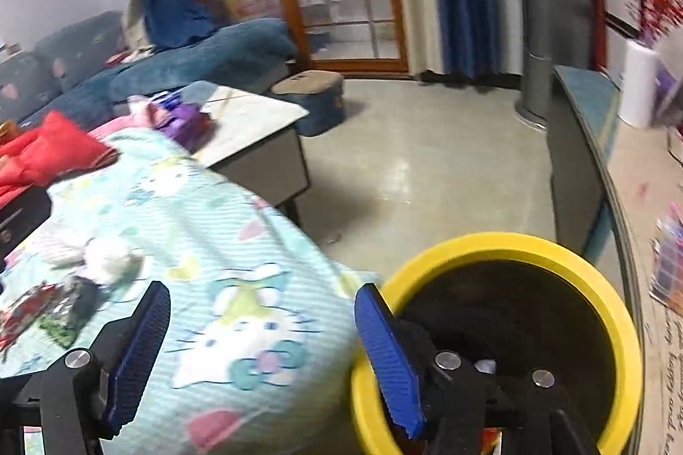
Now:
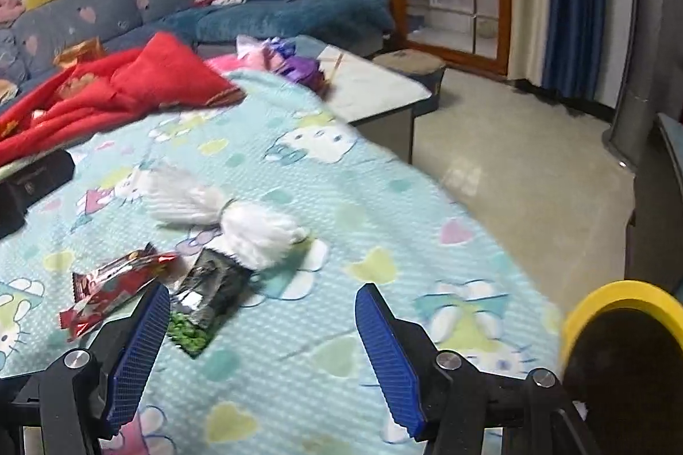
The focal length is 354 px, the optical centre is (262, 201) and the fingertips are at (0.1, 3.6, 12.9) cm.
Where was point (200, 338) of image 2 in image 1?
[70, 335]
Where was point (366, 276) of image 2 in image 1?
[179, 276]
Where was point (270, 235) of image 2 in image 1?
[108, 257]
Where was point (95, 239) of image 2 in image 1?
[12, 285]
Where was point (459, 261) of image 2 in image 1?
[253, 251]
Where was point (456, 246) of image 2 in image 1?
[251, 240]
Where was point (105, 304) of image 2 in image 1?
[16, 325]
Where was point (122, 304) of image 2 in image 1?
[30, 323]
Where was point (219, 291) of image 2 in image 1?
[77, 301]
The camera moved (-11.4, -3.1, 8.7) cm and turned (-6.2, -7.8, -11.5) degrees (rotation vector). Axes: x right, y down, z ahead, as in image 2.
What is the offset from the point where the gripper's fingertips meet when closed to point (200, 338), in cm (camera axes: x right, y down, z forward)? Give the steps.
Match in image 1: (70, 335)
Lens distortion: too large to triangulate
Estimated depth ≈ 21.4 cm
Right of the camera ≈ -4.0 cm
Down from the camera ≈ 8.8 cm
Offset = (right, down, depth) - fingertips = (-4.0, 8.8, 21.4) - (0.1, 3.6, 12.9) = (-4.1, 5.2, 8.5) cm
Between the fingers? no
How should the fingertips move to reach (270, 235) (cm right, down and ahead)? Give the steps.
Match in image 1: (108, 257)
Lens distortion: too large to triangulate
Estimated depth ≈ 25.4 cm
Right of the camera = (x - centre x) × depth / focal length = (270 - 262) × 25.4 / 354 = 0.6 cm
Down from the camera = (y - centre y) × depth / focal length = (235 - 201) × 25.4 / 354 = 2.4 cm
Offset = (right, down, depth) - fingertips = (0.6, 2.4, 25.4) - (0.1, 3.6, 12.9) = (0.5, -1.2, 12.5) cm
Between the fingers? no
